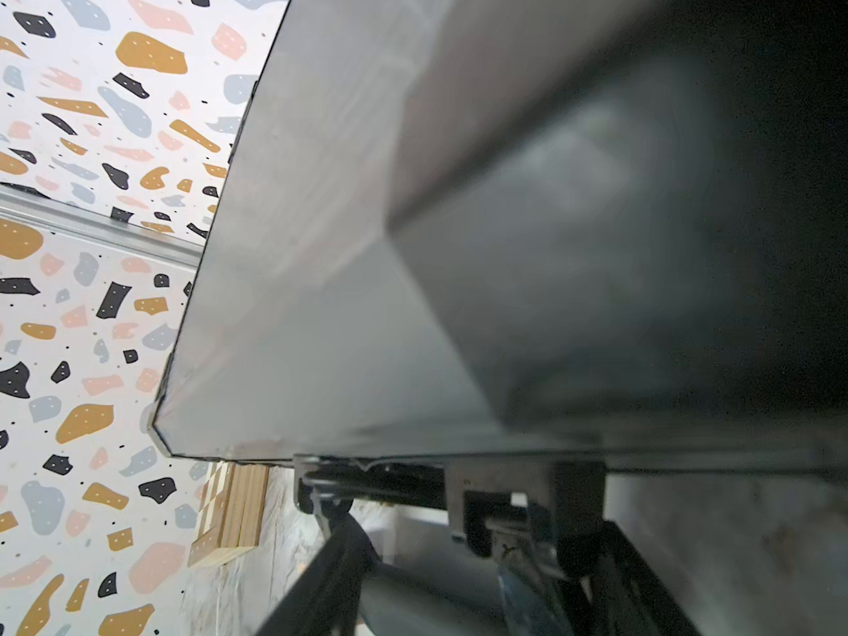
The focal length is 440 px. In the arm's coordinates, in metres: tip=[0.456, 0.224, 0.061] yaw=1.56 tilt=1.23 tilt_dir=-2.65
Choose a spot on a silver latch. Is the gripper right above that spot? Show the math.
Silver latch: at (495, 510)
Going straight down, the gripper lands at: (493, 545)
Error right in the image ≈ 0.001 m
Error up in the image ≈ 0.007 m
Image right, in the arm's axes = (cos(yaw), sin(yaw)) = (cos(1.56), sin(1.56)) = (0.011, 1.000)
Image up, in the arm's axes = (-sin(yaw), cos(yaw)) = (-1.000, 0.011)
Move = error right · image right + error up · image up = 0.001 · (0.011, 1.000) + 0.007 · (-1.000, 0.011) = (-0.007, 0.001) m
Target = tip + move = (0.456, 0.224) + (-0.007, 0.001) = (0.449, 0.225) m
Length of the move = √((-0.007)² + 0.001²) = 0.007 m
Lined up (within 0.02 m)? 0.007 < 0.02, so yes
